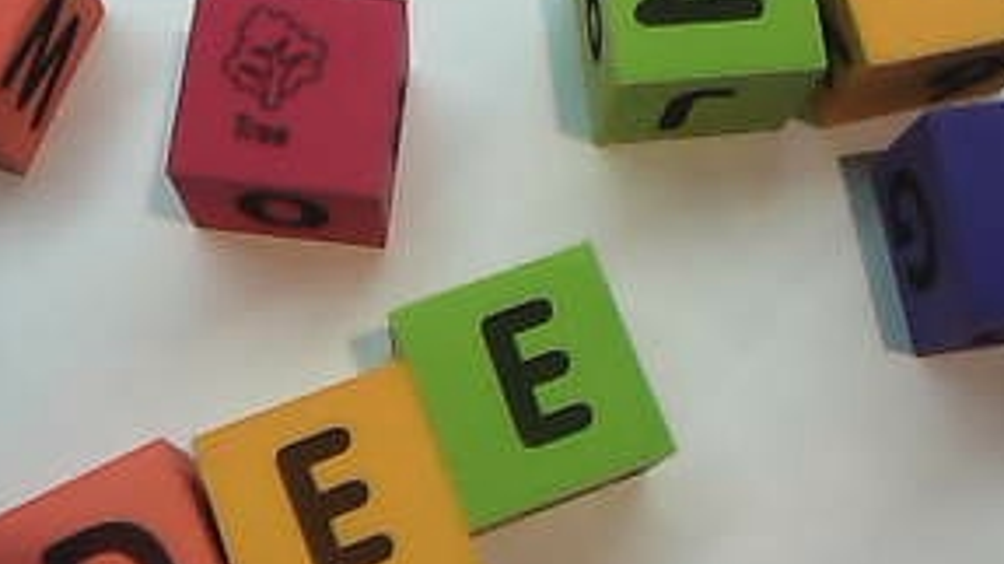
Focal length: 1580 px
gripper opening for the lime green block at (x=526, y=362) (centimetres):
4.7
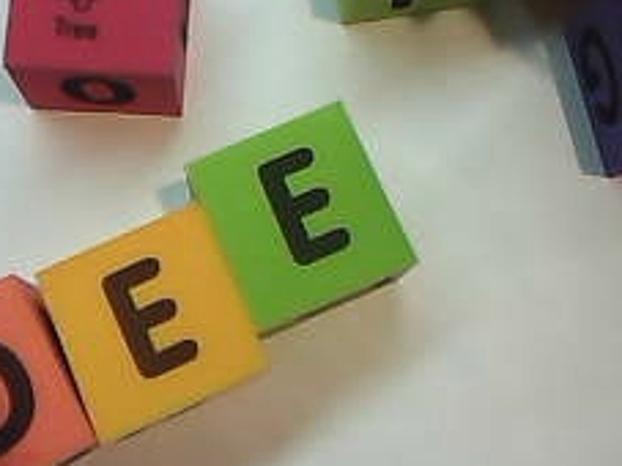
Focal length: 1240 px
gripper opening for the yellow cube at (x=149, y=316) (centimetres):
5.0
